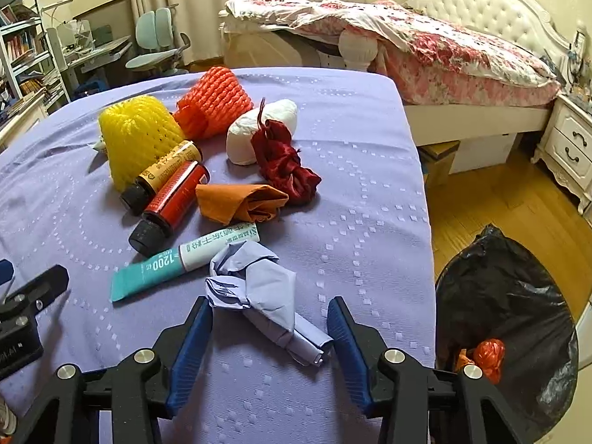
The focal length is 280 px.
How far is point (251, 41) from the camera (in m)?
1.247
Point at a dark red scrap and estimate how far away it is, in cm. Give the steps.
Location: (278, 161)
Edge pixels: (260, 168), (292, 146)
Span in pixels = sqrt((292 - 260)**2 + (168 - 146)**2) = 39 px
Real span ~ 2.6 cm
Distance = focal length * real span / span in pixels = 280 * 2.6 / 39 = 18.7 cm
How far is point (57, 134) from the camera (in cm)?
32.4
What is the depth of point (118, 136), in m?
0.172
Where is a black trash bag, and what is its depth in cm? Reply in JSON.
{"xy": [494, 290], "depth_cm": 28.8}
